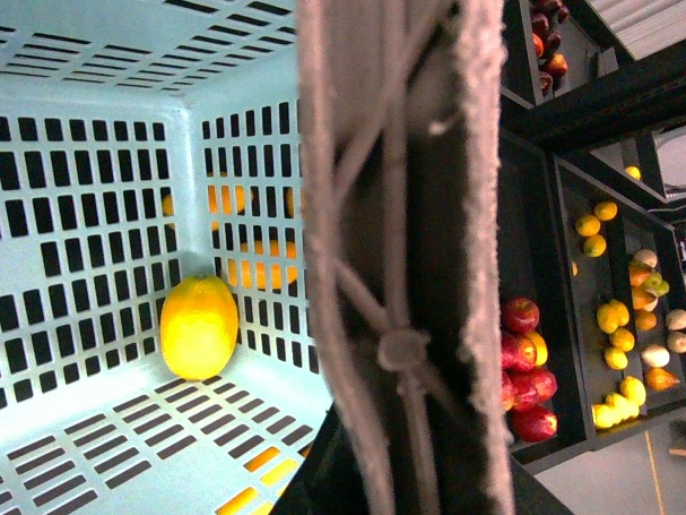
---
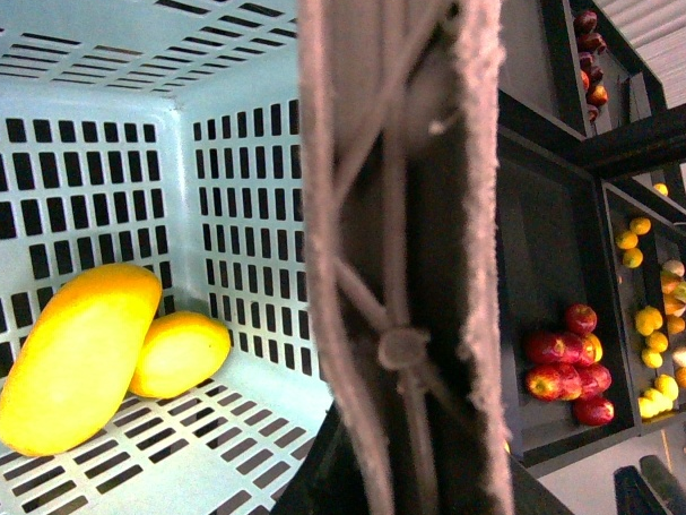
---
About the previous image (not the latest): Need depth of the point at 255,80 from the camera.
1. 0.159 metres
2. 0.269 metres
2
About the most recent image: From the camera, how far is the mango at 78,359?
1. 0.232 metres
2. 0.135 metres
1
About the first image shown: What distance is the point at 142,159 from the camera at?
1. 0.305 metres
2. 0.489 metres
1
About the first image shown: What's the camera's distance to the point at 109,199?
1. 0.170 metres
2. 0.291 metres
2
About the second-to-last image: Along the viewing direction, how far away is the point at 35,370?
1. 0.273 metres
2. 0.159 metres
1
